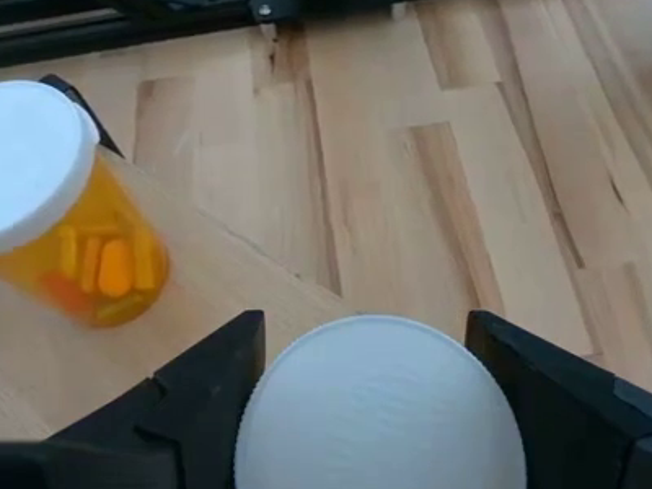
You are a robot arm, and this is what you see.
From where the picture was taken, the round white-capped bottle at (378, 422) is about 7.8 cm away.
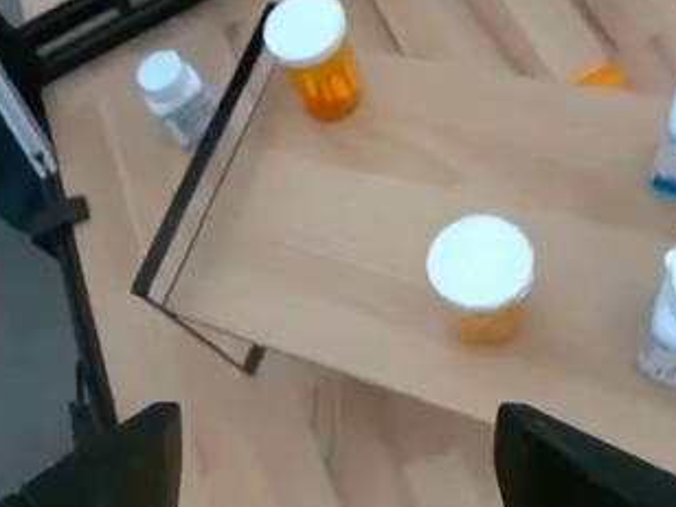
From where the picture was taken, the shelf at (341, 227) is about 41.4 cm away.
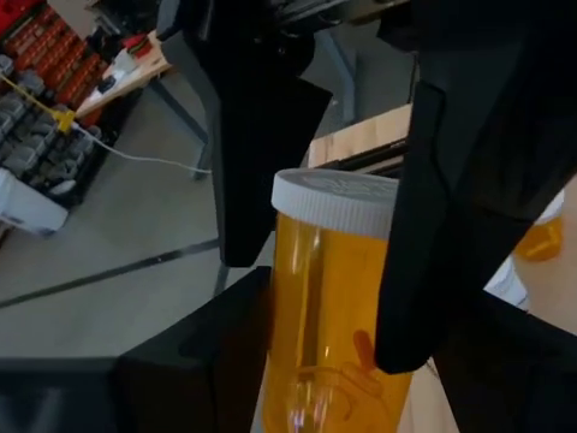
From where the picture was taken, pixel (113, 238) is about 304.7 cm away.
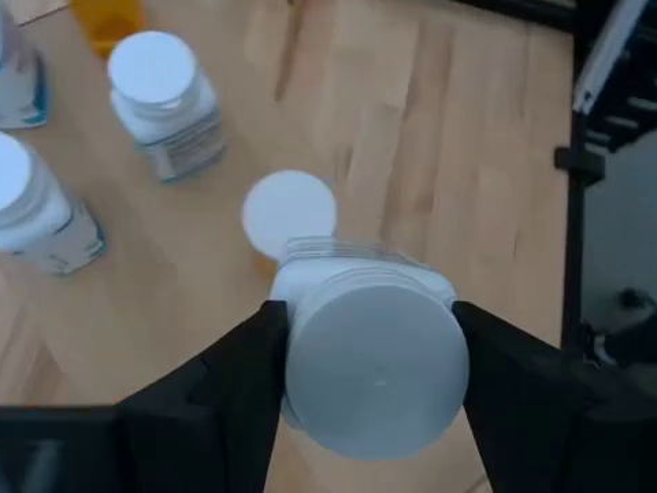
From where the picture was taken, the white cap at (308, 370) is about 9.0 cm away.
